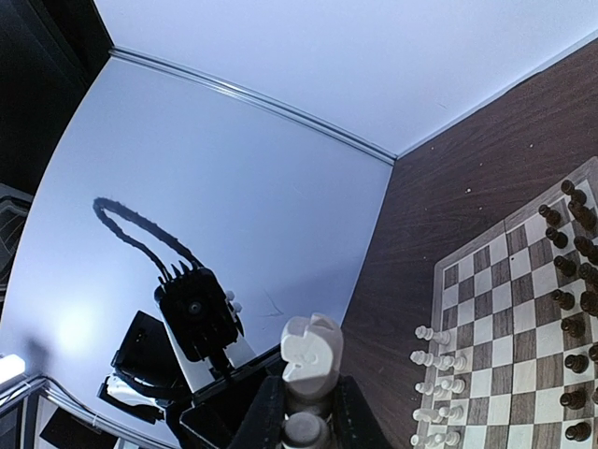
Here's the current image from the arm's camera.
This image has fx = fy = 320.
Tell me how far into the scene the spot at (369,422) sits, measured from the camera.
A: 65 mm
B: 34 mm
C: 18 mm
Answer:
A: 65 mm
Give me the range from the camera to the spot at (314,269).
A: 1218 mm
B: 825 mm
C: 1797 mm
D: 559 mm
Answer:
B: 825 mm
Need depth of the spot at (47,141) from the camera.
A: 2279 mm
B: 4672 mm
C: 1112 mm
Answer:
A: 2279 mm
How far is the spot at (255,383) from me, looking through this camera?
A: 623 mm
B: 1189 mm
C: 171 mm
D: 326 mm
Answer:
C: 171 mm
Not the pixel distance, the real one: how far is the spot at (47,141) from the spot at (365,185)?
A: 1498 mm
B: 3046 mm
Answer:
B: 3046 mm
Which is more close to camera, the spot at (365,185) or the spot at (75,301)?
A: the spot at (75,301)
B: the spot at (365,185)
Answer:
A: the spot at (75,301)
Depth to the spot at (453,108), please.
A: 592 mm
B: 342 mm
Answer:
A: 592 mm
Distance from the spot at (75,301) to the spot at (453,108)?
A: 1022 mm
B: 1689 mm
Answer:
A: 1022 mm
